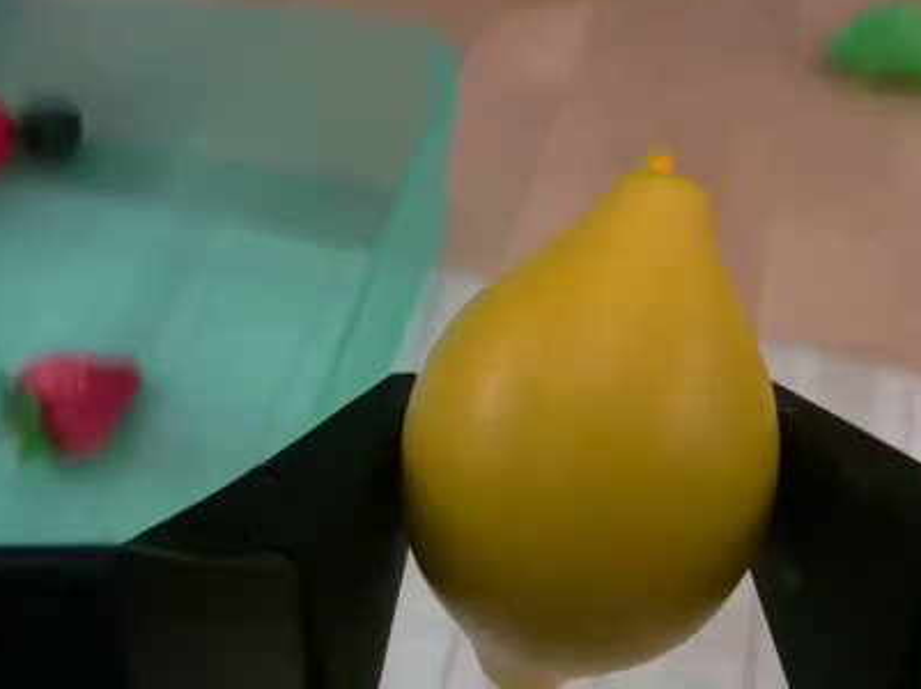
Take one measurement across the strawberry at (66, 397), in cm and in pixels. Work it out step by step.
True size ≈ 3.0 cm
Edges: (66, 354), (66, 458)
Apparent size = 458 − 354 = 104 px
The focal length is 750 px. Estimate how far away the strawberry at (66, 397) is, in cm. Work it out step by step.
Depth = focal length × true size / apparent size = 750 × 3.0 / 104 = 21.6 cm
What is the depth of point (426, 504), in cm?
8.1
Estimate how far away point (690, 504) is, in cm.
7.5
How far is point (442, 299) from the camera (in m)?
0.26
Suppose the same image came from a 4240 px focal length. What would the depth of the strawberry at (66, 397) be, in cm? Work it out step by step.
Depth = focal length × true size / apparent size = 4240 × 3.0 / 104 = 122.3 cm
